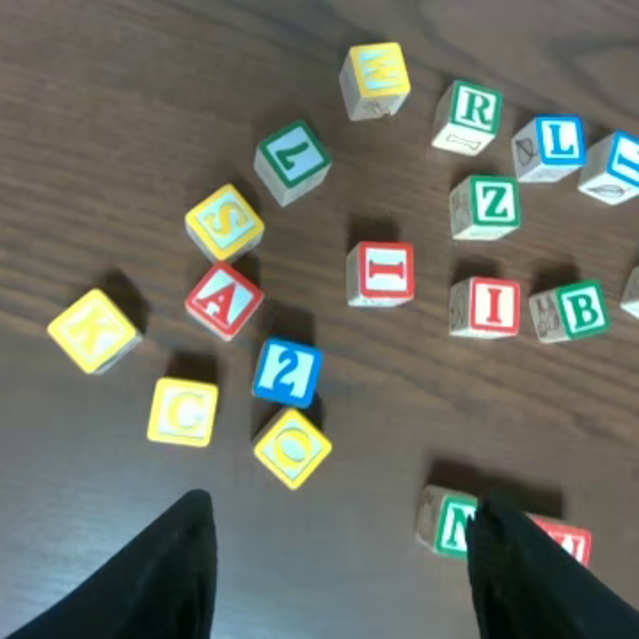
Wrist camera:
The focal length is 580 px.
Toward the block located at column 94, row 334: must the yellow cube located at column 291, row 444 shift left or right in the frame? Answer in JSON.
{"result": "left"}

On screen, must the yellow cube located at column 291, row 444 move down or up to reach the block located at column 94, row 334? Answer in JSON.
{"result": "up"}

